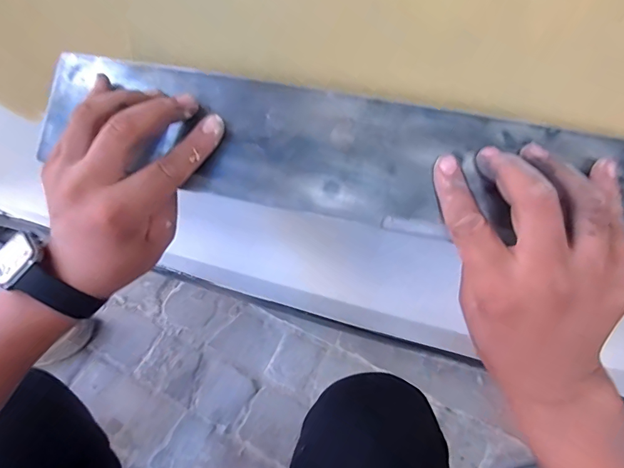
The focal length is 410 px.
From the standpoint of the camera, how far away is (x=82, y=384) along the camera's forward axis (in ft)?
3.026

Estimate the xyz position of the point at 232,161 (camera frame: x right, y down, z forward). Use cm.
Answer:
(-5.7, -5.2, 30.1)

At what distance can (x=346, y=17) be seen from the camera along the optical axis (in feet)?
0.980

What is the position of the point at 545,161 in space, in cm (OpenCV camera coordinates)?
(14.3, -4.5, 24.6)

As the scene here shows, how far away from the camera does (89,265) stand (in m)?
0.303

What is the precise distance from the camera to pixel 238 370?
0.931 metres

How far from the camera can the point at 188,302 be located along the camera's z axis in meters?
1.030

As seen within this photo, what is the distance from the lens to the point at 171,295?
103.4 cm

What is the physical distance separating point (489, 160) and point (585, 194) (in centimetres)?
5.6

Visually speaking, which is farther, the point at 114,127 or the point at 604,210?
the point at 114,127

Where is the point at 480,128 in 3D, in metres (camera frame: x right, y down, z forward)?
(0.114, -0.071, 0.273)

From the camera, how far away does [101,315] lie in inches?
39.55

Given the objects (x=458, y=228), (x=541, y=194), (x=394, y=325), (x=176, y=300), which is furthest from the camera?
(x=176, y=300)

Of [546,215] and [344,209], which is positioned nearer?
[546,215]

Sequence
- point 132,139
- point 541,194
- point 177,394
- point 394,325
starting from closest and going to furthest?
point 541,194 → point 132,139 → point 394,325 → point 177,394

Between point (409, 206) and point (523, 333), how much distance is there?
104 mm

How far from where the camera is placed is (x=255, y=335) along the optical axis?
3.214ft

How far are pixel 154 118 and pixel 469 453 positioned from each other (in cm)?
87.5

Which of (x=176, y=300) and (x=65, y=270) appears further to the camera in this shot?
(x=176, y=300)

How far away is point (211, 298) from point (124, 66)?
770 mm

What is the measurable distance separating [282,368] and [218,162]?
0.722 metres

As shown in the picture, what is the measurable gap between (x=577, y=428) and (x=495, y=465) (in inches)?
27.24

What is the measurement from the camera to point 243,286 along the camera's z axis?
698mm
